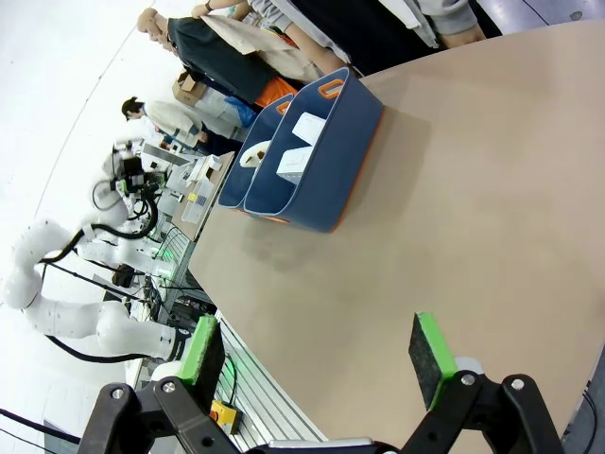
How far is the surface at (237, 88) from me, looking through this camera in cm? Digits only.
198

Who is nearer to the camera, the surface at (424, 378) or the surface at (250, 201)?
surface at (424, 378)

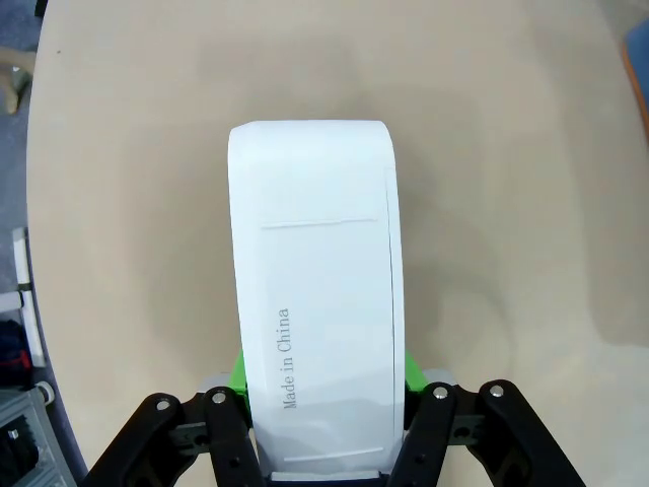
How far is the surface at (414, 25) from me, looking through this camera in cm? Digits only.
18

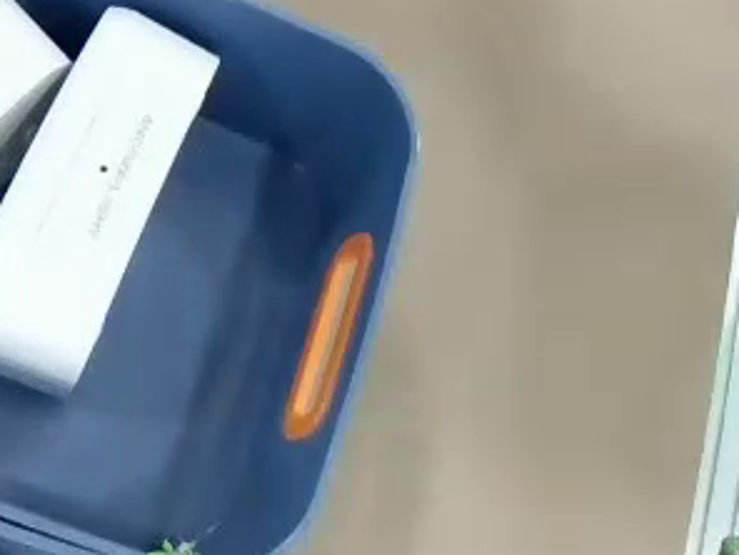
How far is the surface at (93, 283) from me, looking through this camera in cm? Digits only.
29

